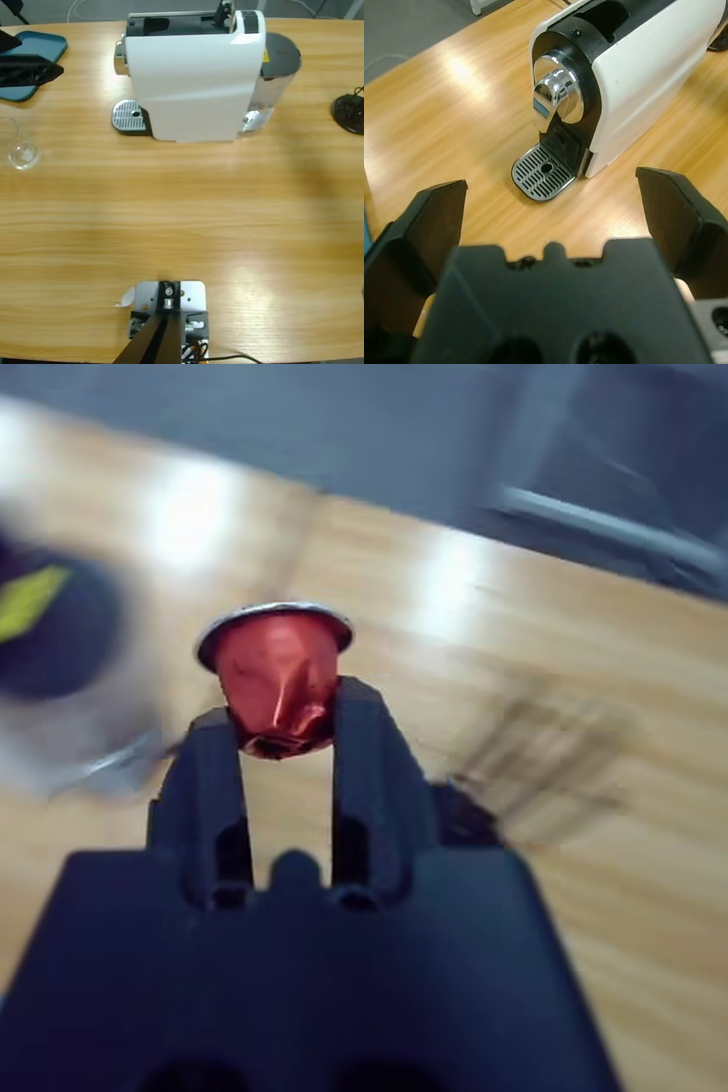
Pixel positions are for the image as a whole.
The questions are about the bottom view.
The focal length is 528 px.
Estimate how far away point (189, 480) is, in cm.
58.3
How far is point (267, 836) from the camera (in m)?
0.398
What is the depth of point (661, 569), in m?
1.681
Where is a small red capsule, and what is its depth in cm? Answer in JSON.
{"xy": [276, 676], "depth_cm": 11.1}
